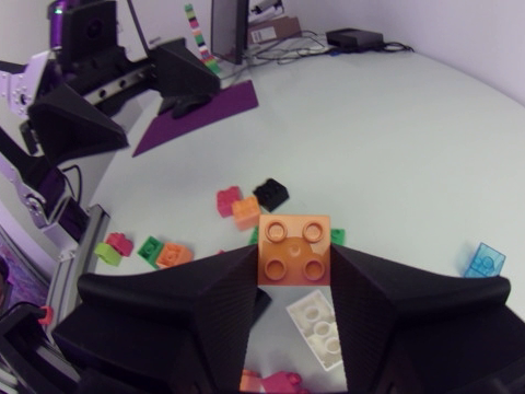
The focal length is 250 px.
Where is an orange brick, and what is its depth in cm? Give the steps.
Location: (293, 234)
Edges: (294, 216), (294, 285)
Size in the image = 285 − 216 = 69 px
Physical size ≈ 3.1 cm
Distance = focal length × physical size ÷ size in the image = 250 × 3.1 ÷ 69 = 11.2 cm
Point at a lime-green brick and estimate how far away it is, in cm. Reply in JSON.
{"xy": [104, 251], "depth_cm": 25.9}
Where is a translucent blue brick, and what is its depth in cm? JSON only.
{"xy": [488, 258], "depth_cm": 16.7}
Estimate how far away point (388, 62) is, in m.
0.617
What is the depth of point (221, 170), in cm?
38.6
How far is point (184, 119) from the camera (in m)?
0.604
